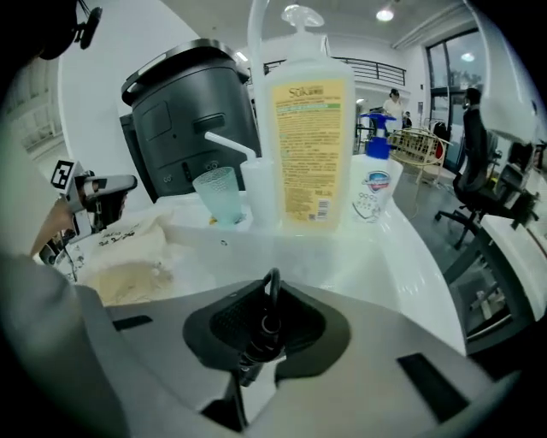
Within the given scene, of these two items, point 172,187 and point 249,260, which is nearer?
point 249,260

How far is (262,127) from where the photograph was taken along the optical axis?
147 millimetres

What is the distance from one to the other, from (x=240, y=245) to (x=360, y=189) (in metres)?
0.229

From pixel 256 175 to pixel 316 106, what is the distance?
0.116 metres

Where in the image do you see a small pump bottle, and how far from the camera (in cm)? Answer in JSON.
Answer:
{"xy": [373, 185], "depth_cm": 14.2}

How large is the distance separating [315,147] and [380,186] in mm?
102

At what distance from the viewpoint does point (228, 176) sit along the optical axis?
20.3 cm

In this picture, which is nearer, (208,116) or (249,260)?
(249,260)

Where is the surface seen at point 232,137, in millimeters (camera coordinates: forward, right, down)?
(429, -152, -298)

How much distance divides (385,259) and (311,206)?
13.0 centimetres

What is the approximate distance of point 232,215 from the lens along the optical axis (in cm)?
24.8

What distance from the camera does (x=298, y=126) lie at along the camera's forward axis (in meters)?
0.117

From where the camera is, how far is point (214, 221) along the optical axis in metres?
0.270

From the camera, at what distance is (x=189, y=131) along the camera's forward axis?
1.241 feet

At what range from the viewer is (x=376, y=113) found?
4.03 inches

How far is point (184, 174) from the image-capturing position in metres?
0.470

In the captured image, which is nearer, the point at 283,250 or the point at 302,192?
the point at 302,192

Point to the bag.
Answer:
(128, 257)

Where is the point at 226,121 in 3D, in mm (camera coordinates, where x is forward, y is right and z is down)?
(392, -169, -348)

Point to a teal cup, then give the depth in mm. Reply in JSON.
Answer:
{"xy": [215, 194], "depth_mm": 212}

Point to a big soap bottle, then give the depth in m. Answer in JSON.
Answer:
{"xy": [308, 146], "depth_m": 0.128}
